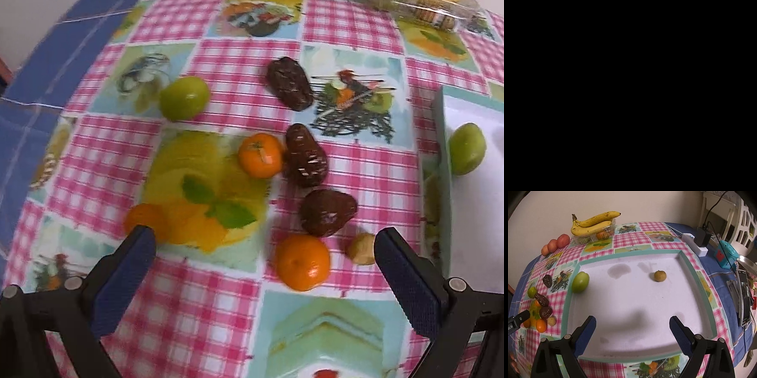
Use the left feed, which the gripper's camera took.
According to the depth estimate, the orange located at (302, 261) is 5.9 inches from the camera.
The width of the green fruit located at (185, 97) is 2.0 inches.
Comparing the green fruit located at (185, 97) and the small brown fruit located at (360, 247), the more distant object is the green fruit.
